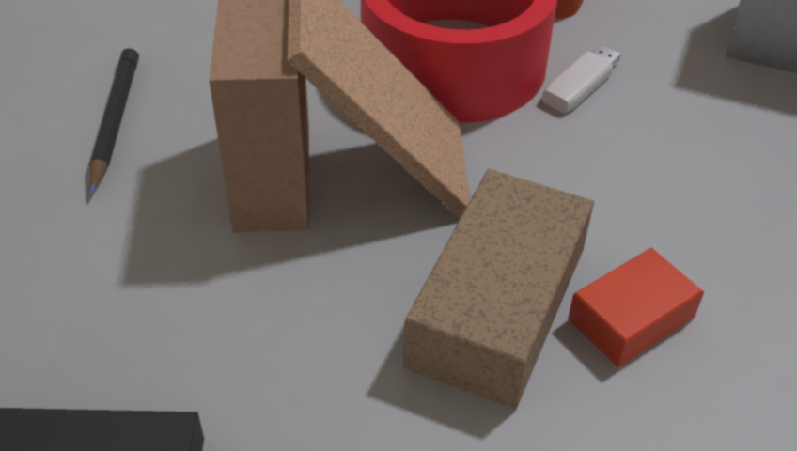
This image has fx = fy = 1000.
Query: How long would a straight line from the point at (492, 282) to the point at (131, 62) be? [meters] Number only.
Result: 0.237
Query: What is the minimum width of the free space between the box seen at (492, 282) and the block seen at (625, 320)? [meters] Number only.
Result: 0.005
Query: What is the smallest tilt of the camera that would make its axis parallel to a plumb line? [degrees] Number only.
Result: 43
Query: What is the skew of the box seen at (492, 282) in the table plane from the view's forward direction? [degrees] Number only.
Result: 23
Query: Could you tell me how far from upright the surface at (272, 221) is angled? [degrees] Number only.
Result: 0
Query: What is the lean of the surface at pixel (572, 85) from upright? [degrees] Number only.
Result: 90
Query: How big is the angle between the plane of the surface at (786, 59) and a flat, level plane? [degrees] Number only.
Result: 90
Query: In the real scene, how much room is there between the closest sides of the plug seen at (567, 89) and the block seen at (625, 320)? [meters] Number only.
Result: 0.105
